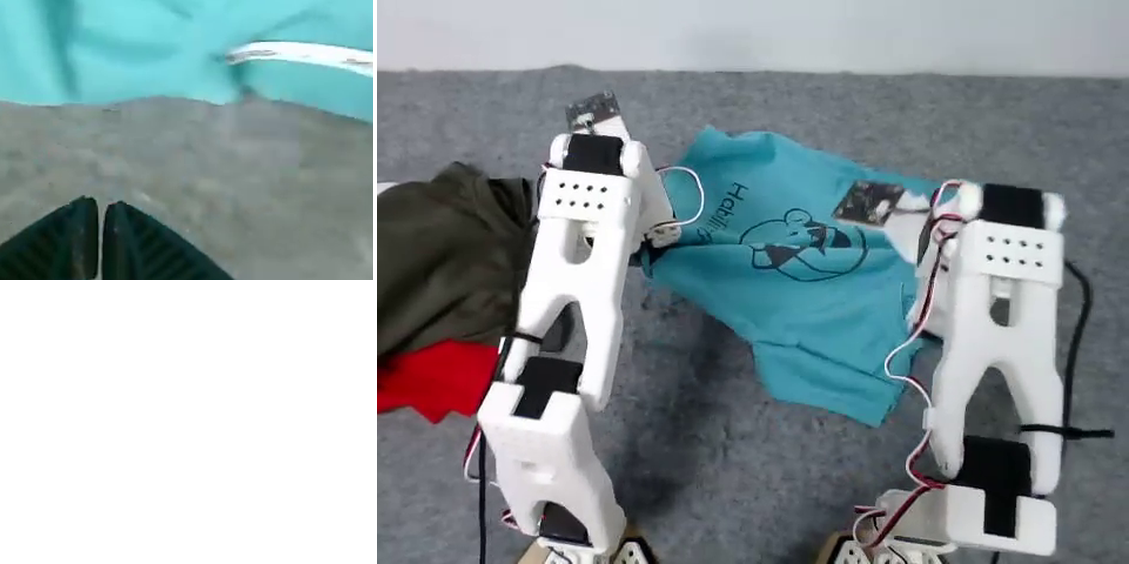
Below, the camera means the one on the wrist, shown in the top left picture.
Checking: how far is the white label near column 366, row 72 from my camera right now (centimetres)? 21.0 cm.
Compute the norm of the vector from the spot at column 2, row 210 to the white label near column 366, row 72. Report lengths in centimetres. 15.9 cm.
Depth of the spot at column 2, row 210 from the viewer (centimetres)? 23.1 cm.
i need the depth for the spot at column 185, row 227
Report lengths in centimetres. 24.0 cm.
